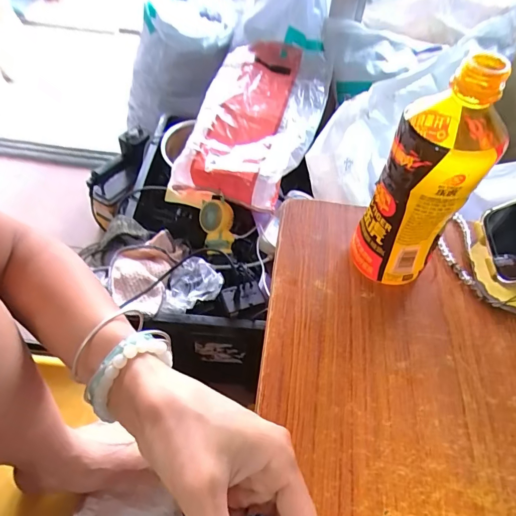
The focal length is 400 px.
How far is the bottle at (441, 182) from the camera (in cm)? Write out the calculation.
Opposite edges: (505, 58), (358, 269)
Actual size ≈ 20.5 cm
Apparent size = √((505 − 358)² + (269 − 58)²) = 257 px
Depth = focal length × actual size ÷ apparent size = 400 × 20.5 ÷ 257 = 31.9 cm
